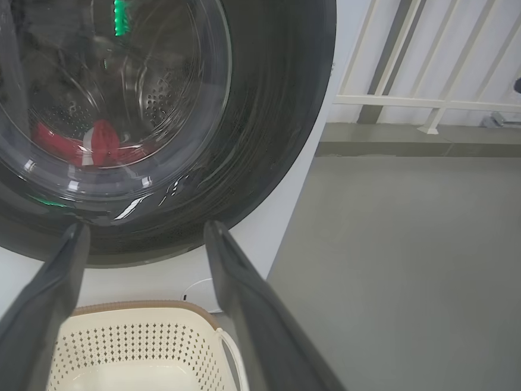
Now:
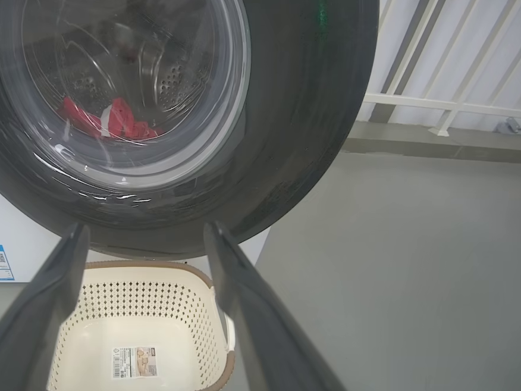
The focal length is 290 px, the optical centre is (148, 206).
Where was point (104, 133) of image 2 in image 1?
[87, 156]
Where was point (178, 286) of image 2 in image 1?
[179, 326]
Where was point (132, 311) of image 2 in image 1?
[128, 355]
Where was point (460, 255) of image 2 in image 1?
[467, 260]
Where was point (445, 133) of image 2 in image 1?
[434, 130]
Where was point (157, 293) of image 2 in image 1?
[155, 335]
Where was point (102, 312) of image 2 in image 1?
[95, 359]
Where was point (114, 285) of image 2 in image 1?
[106, 330]
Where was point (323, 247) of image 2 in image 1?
[328, 261]
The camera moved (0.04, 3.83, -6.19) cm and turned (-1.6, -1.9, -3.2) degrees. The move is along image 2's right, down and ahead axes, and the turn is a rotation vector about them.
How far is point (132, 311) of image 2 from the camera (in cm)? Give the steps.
In image 1: (128, 355)
Lens distortion: small
Corrected for the turn = (128, 355) rotated by (1.6, 1.9, 3.2) degrees = (130, 344)
Parallax in y = 344 - 311 = 33 px
Pixels from centre = 344 - 206 = 138 px
Depth = (focal length × move down - pixels from centre × move ahead) / parallax = (290 × 3.83 - 138 × (-6.19)) / 33 = (1110.7 - (-854.22)) / 33 = 1964.92 / 33 = 59.5 cm
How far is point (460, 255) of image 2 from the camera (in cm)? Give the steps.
In image 1: (467, 260)
Lens distortion: too large to triangulate
Depth by eye ≈ 81.5 cm
